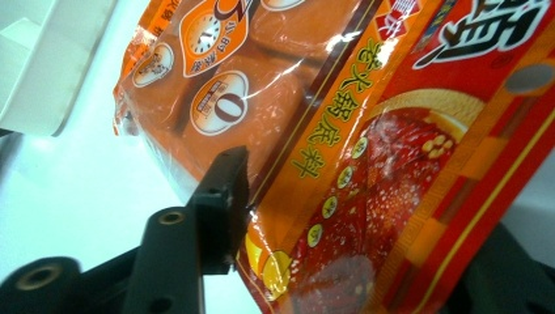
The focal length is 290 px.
[request] ok so pixel (54, 190) and pixel (365, 152), which one is further away from the camera in this shot
[reply] Pixel (54, 190)
[request] What's the camera depth reading for the packet at pixel (365, 131)?
[reply] Approximately 10.5 cm
[request] Now determine: pixel (28, 169) or pixel (45, 47), which is farther from the camera?
[reply] Pixel (28, 169)
[request] Estimate depth: pixel (241, 104).
[reply] Approximately 13.5 cm
[request] How far is pixel (316, 213) from where the picture was taken?
[reply] Approximately 10.7 cm
[request] So how far away from us is pixel (419, 92) in this picture?
[reply] Approximately 9.4 cm
[request] Checking: how far is pixel (241, 104) from the packet at pixel (365, 131)?
[reply] Approximately 6.0 cm
